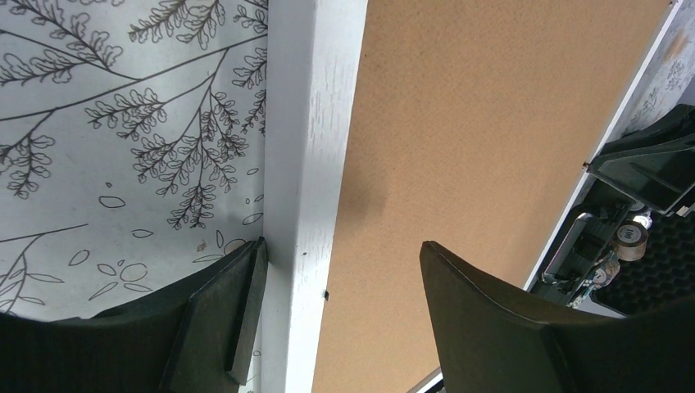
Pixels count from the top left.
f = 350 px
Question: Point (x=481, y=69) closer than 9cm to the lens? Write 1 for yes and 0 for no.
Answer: 0

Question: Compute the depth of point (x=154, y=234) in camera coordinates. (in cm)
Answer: 11.9cm

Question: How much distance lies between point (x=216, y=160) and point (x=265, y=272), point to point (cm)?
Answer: 5.0cm

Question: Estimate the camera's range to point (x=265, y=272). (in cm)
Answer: 14.4cm

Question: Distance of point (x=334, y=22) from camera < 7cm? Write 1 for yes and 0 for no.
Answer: 0

